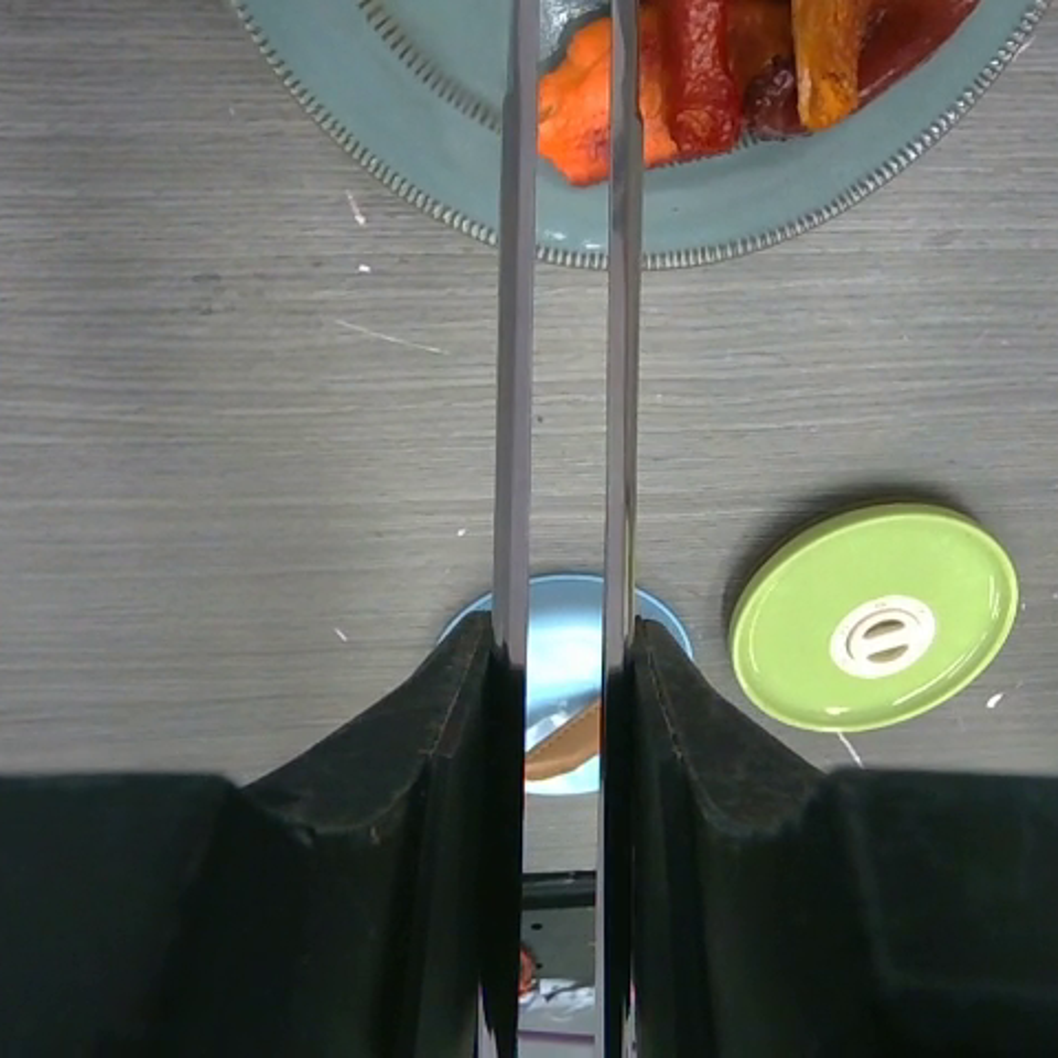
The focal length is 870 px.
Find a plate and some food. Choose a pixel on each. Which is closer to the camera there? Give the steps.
Plate: pixel (435, 135), depth ≈ 22.5 cm
Food: pixel (697, 67), depth ≈ 20.1 cm
Comparison: 20.1 < 22.5
Answer: food
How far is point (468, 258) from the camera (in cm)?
26.3
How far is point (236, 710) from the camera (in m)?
0.365
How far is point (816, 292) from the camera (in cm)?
27.7
